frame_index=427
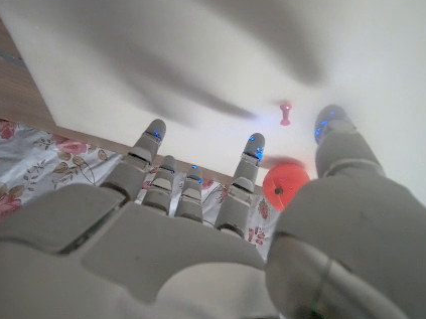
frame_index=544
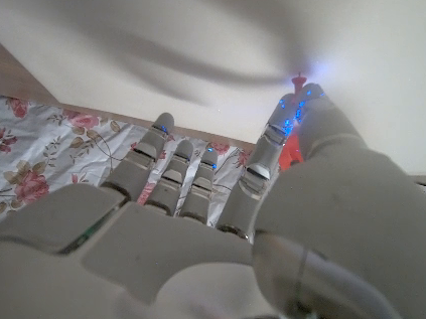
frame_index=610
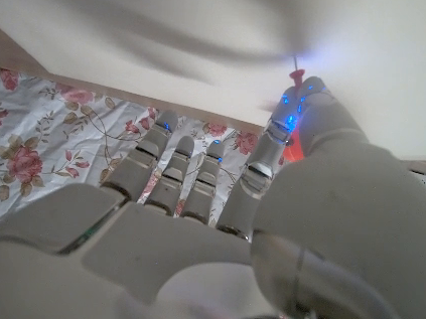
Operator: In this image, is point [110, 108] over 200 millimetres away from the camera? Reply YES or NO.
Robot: YES
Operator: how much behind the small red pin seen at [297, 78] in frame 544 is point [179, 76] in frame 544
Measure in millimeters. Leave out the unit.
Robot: 29
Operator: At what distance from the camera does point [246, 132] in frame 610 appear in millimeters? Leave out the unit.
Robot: 540
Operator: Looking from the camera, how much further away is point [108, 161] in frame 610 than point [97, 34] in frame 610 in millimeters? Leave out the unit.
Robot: 268
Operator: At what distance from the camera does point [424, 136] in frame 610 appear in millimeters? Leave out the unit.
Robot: 280
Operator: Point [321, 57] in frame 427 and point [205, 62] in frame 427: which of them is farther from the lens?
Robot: point [205, 62] in frame 427
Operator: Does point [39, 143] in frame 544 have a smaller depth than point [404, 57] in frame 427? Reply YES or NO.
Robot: NO
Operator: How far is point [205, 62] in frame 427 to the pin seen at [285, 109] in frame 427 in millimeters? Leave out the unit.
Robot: 67
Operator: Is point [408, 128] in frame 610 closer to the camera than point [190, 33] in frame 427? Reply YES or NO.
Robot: NO
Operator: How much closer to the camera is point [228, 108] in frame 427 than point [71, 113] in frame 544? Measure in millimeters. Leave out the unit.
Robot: 238
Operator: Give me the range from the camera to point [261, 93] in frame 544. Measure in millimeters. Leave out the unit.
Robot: 177
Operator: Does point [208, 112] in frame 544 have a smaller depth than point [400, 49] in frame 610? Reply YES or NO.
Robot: NO
